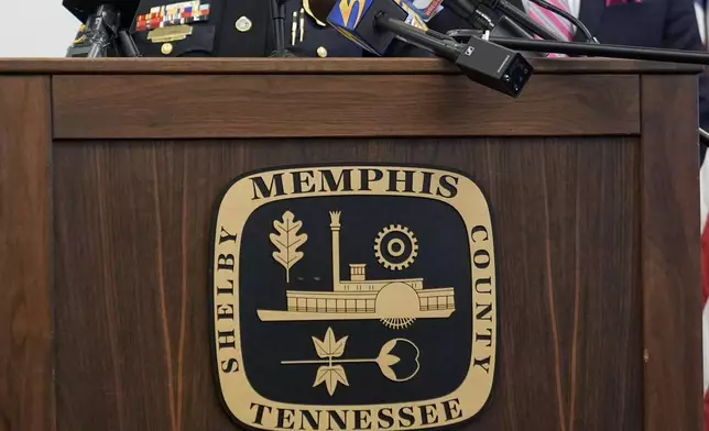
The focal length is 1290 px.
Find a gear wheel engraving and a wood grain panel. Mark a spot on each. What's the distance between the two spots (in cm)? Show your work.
Gear wheel engraving: at (395, 247), depth: about 156.5 cm
Wood grain panel: at (339, 106), depth: about 155.4 cm
Difference in the image plane: about 18.4 cm
Depth difference = 156.5 - 155.4 = 1.1 cm
Total distance = sqrt(difference in the image plane^2 + depth difference^2) = sqrt(18.4^2 + 1.1^2) = 18.4 cm
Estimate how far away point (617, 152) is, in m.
1.60
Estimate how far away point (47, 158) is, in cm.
152.3
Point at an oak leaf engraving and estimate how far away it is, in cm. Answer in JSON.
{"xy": [287, 242], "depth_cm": 155.2}
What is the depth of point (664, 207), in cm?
158.8
